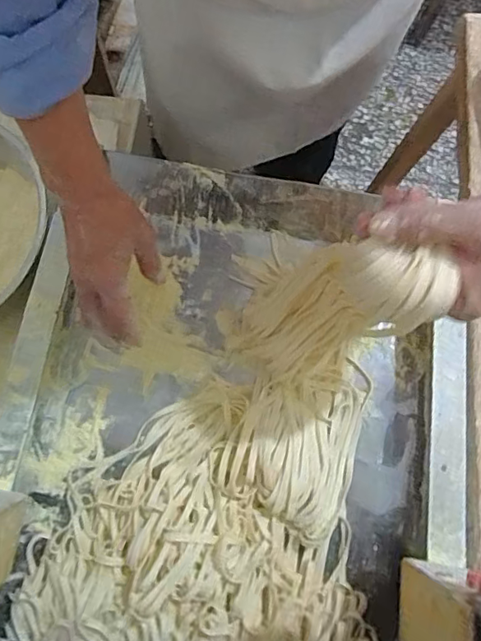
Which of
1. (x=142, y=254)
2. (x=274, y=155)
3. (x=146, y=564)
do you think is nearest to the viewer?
(x=142, y=254)

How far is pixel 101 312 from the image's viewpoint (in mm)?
426

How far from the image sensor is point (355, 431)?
1.789ft

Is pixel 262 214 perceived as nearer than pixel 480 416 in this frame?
No

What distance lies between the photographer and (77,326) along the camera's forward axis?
532 millimetres

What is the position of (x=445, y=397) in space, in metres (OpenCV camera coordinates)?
(0.188, 0.066, 0.497)

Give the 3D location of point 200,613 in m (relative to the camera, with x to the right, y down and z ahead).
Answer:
(-0.035, 0.240, 0.472)

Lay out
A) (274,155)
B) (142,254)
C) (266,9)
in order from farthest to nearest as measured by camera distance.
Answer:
(274,155)
(266,9)
(142,254)

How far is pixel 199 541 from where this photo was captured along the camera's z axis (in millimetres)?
486

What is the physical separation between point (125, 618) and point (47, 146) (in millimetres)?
392

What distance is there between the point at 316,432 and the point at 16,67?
41.2 cm

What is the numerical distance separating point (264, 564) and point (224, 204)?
34.8 cm

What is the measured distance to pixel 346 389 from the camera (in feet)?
1.805

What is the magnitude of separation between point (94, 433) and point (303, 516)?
8.45 inches

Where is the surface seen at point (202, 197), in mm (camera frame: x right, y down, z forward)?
(-42, -137, 540)

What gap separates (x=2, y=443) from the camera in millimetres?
465

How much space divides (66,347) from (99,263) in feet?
0.532

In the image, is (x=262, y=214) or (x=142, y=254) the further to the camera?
(x=262, y=214)

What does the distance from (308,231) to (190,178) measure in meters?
0.144

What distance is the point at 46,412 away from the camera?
515mm

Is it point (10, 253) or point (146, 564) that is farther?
point (10, 253)

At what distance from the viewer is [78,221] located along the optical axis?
15.15 inches

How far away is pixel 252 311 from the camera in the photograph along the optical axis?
20.74 inches
